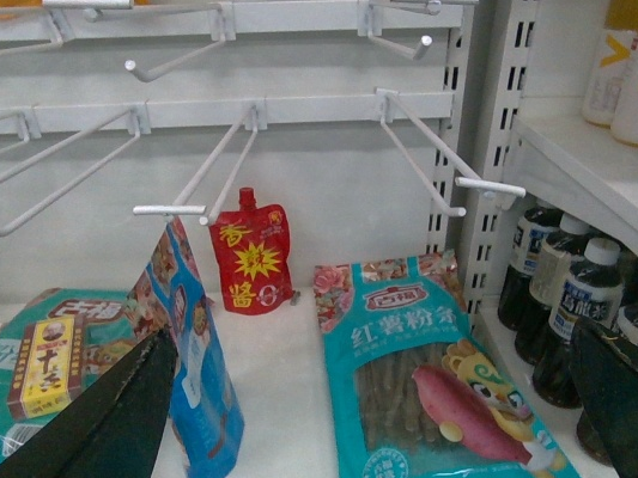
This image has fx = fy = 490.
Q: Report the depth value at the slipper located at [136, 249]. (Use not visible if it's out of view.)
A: not visible
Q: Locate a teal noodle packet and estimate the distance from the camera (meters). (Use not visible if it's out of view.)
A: [436, 397], 0.449 meters
